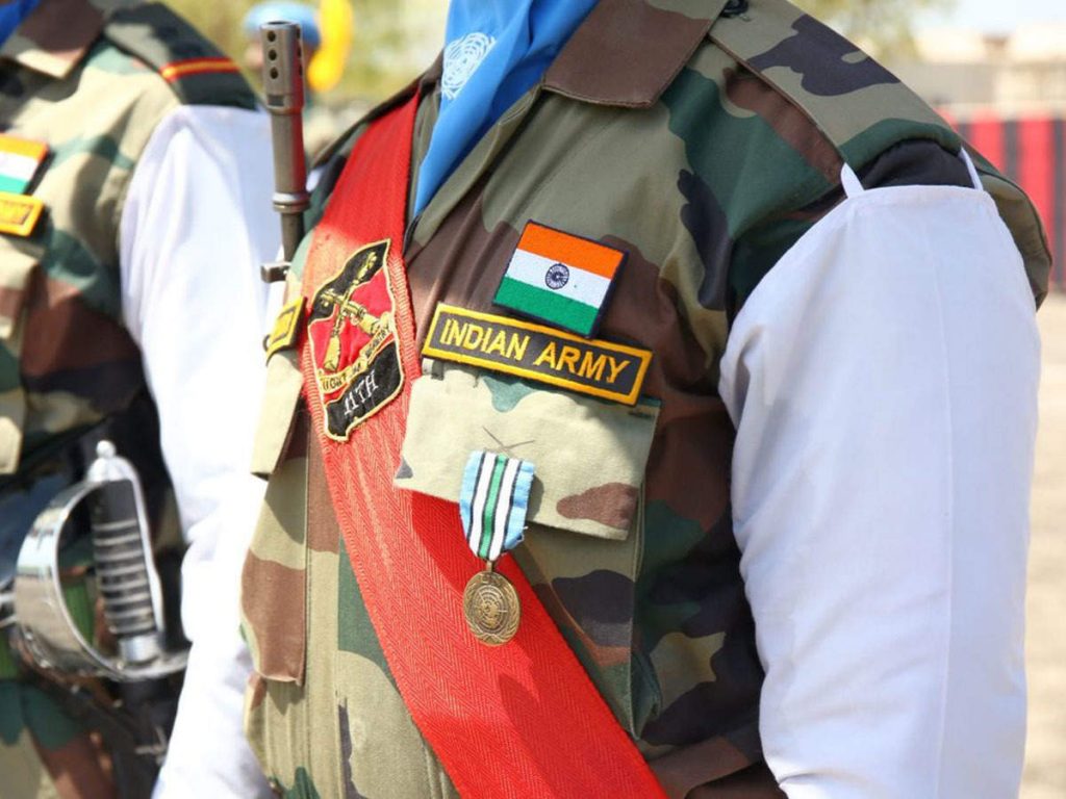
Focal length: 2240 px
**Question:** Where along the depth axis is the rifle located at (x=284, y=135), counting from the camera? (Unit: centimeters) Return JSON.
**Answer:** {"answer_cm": 136}

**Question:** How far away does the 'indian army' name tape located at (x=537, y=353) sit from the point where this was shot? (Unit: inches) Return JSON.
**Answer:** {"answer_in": 45}

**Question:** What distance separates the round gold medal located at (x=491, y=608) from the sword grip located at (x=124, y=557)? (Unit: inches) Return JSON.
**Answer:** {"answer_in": 18}

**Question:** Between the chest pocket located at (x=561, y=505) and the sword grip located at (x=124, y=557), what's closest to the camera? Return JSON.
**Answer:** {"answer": "chest pocket"}

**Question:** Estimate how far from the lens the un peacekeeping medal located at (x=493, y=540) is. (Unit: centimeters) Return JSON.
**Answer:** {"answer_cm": 111}

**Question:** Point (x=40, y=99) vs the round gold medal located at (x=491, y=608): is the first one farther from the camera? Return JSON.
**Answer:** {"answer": true}

